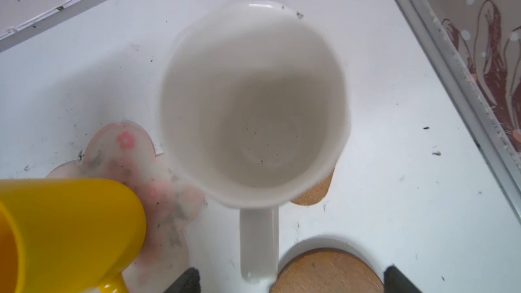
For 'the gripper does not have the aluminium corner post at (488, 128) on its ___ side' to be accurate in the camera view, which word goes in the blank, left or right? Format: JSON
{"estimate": "left"}
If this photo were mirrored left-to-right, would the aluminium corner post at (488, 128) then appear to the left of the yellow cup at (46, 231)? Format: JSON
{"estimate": "yes"}
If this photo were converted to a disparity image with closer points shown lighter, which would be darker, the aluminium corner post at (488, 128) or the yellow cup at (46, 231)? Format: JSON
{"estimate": "the aluminium corner post"}
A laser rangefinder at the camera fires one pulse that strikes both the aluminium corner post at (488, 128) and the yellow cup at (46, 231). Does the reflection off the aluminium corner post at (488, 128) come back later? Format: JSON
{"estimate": "yes"}
